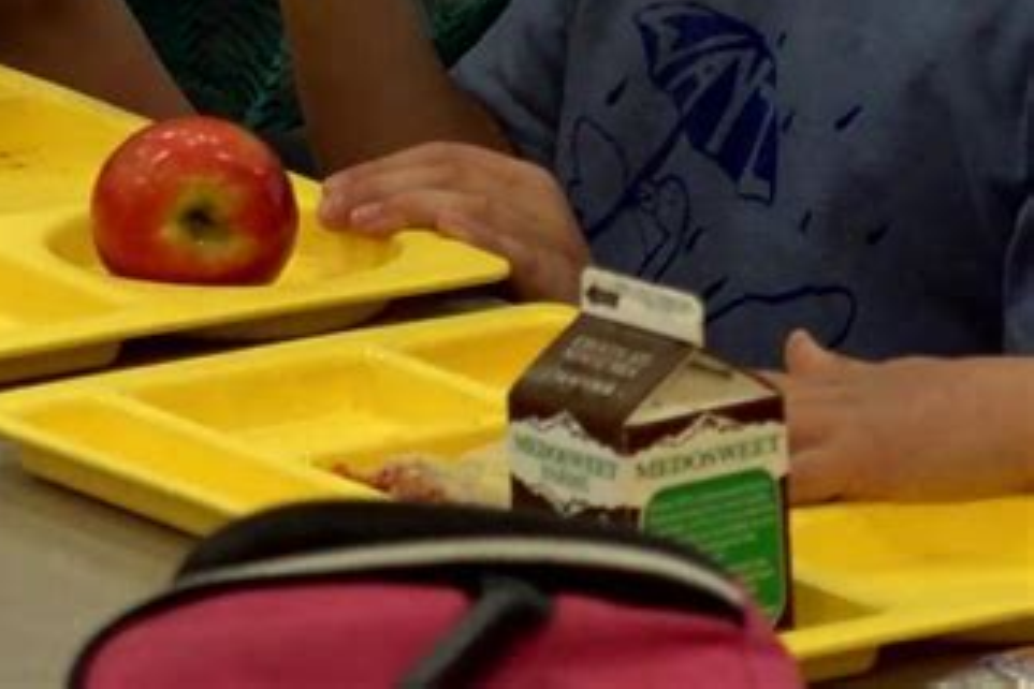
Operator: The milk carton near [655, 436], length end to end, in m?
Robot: 0.115 m.
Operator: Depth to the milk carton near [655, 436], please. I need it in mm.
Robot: 1949 mm.
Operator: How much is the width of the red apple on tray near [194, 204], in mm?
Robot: 79 mm.
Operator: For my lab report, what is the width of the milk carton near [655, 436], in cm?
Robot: 6.6 cm.
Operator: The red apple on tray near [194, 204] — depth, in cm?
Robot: 236.0 cm.
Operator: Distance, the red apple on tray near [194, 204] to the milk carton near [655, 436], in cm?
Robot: 44.5 cm.
